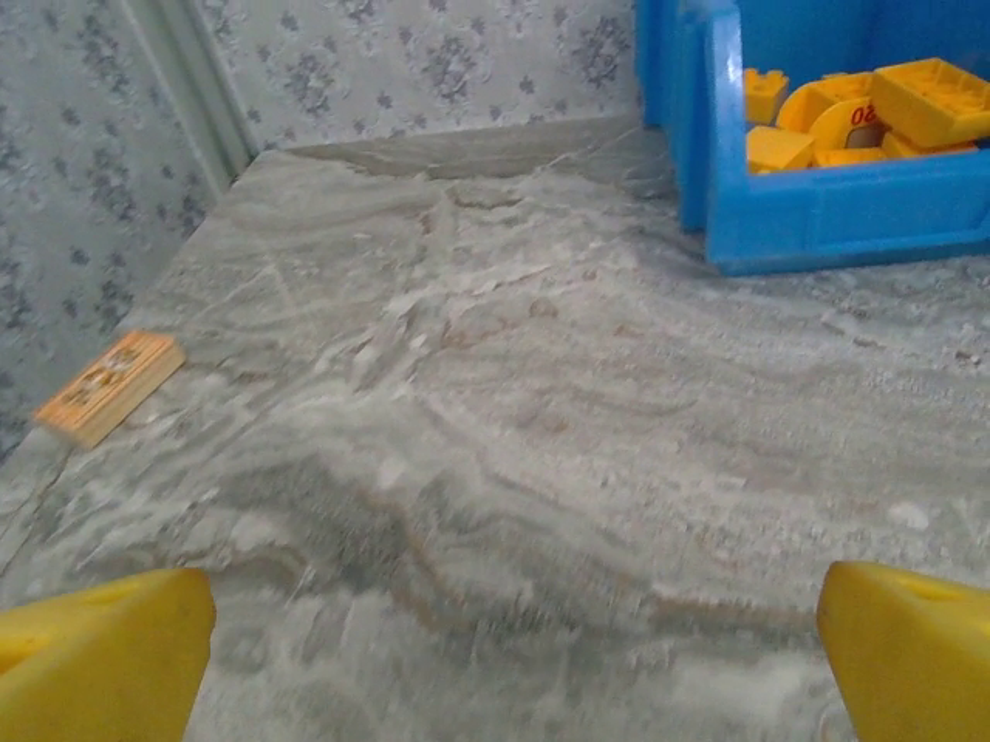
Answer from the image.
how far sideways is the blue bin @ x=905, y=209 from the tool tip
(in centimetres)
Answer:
right: 16.0 centimetres
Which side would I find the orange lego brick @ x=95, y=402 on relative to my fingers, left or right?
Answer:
left
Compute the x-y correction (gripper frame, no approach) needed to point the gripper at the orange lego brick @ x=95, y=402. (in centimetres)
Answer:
left: 18.3 centimetres, then down: 5.5 centimetres
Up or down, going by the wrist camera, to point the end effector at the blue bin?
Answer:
up
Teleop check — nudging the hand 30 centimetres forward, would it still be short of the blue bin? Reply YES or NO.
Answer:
NO
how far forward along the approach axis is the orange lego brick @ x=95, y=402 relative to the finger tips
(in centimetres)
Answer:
~16.3 centimetres
